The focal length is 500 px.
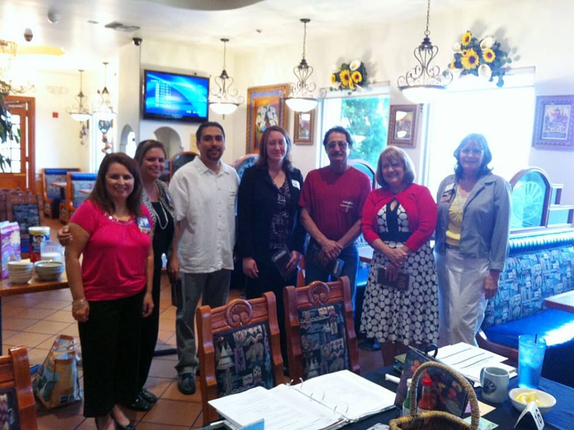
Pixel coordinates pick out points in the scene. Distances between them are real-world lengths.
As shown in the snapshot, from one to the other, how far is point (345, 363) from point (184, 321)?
117cm

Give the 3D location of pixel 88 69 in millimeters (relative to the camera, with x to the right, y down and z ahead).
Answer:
(-4190, -3073, 10599)

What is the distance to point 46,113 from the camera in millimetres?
10989

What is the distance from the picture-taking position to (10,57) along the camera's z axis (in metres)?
8.32

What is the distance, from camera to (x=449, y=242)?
109 inches

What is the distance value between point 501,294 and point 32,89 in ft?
35.1

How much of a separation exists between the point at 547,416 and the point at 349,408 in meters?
0.58

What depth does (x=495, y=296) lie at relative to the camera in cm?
303

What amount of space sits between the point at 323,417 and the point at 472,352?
2.47ft

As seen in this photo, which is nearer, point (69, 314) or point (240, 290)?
point (69, 314)

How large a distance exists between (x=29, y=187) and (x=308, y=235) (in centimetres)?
957

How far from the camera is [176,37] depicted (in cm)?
692

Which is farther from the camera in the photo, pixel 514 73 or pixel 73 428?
pixel 514 73

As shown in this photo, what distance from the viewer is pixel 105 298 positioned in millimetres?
2187

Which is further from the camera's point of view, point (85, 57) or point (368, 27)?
point (85, 57)

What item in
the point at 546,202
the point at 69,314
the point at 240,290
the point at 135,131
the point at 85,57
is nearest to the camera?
the point at 546,202

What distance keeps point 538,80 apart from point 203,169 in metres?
3.11

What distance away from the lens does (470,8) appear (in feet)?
15.5

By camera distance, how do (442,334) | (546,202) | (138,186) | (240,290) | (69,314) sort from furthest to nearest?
(240,290), (69,314), (546,202), (442,334), (138,186)

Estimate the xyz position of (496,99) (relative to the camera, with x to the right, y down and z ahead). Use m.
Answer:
(2.02, -1.11, 4.84)

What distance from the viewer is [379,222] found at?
273 centimetres

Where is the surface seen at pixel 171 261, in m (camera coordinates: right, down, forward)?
(-0.63, 0.25, 2.72)

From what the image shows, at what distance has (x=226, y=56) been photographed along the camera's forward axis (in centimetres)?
792
